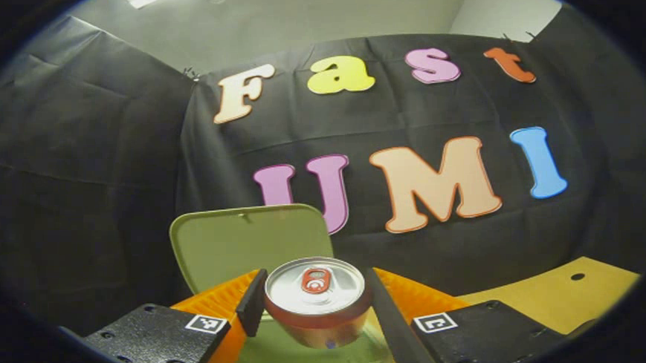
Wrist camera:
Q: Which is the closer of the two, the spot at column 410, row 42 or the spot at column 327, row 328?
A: the spot at column 327, row 328
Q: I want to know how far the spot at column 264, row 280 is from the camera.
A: 5 inches
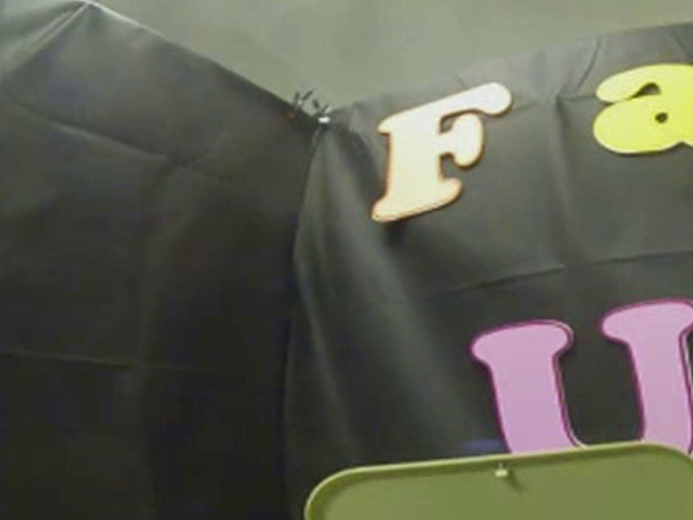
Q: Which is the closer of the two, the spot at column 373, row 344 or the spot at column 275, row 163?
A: the spot at column 373, row 344
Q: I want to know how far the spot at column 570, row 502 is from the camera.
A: 7 inches
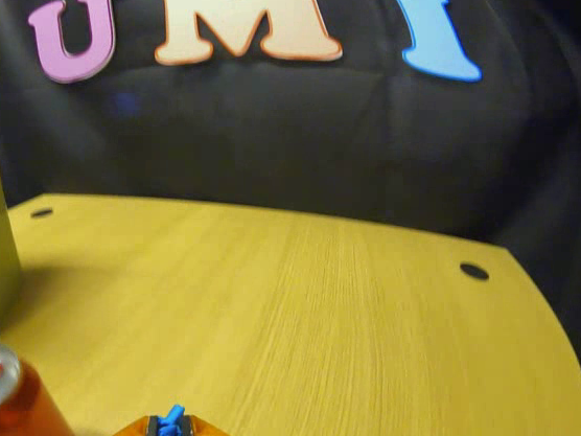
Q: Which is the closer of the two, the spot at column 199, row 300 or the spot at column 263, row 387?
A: the spot at column 263, row 387
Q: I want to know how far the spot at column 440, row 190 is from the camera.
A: 26 inches
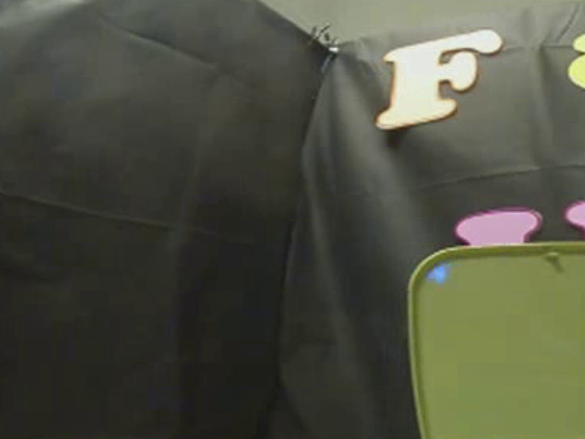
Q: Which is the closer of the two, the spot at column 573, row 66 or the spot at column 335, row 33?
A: the spot at column 573, row 66
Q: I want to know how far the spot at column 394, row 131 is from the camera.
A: 36 inches
